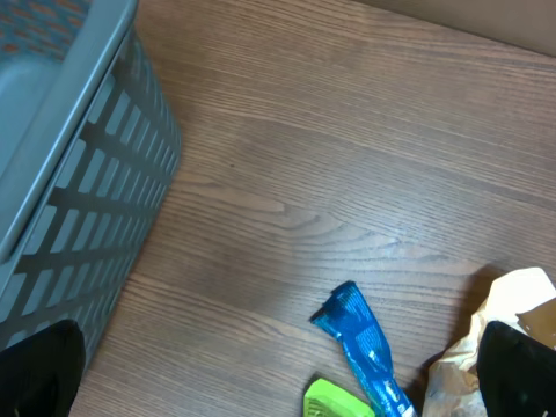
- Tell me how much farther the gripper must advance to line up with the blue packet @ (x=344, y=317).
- 22.2 centimetres
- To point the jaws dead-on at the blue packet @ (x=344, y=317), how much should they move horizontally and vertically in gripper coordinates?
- 7.0 centimetres right, 19.2 centimetres down
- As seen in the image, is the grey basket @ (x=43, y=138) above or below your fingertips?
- above
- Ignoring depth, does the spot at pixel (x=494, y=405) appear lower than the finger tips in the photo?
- yes
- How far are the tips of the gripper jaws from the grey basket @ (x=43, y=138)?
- 11.8 centimetres
